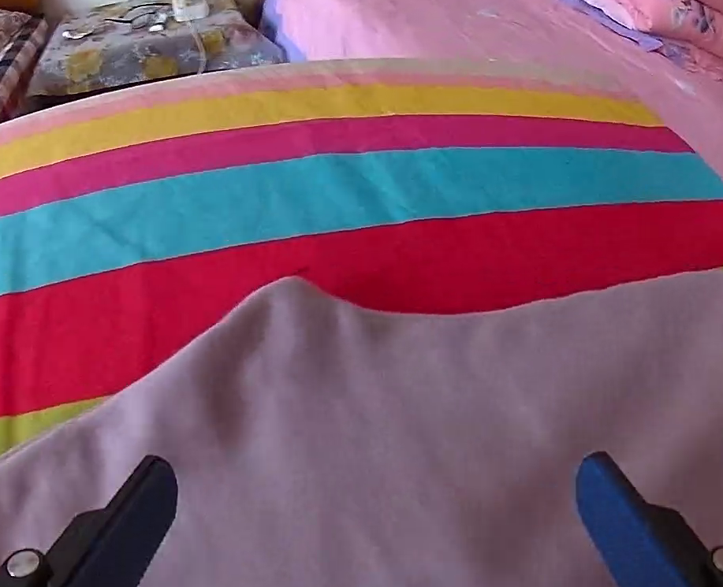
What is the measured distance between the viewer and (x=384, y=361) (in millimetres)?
175

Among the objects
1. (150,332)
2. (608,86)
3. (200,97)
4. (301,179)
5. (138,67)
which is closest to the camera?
(150,332)

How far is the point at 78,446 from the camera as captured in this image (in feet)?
0.442

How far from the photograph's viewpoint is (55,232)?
21.5 cm

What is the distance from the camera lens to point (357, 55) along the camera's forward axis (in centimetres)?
71.2

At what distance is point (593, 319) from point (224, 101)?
0.263 meters

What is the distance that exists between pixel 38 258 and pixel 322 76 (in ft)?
0.774

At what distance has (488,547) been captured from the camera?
0.137 metres

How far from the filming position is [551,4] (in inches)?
41.47

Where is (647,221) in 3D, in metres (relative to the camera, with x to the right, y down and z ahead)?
(0.193, -0.052, 0.287)

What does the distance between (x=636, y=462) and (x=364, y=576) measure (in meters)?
0.109

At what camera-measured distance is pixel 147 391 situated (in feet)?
0.484

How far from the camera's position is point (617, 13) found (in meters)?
1.010

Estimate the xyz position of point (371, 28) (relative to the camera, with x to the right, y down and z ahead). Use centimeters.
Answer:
(1.4, -44.5, 73.2)

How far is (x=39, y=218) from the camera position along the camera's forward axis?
0.220m

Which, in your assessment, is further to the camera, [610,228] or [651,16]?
[651,16]

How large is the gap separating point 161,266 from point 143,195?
0.054 metres

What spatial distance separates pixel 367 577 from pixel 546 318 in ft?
0.419

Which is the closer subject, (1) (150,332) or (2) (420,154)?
(1) (150,332)

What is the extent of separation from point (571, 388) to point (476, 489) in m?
0.058

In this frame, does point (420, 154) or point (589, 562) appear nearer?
point (589, 562)

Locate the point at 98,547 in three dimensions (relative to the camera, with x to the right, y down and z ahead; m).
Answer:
(-0.052, 0.048, 0.074)

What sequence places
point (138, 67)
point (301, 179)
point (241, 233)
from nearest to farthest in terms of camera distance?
point (241, 233) < point (301, 179) < point (138, 67)
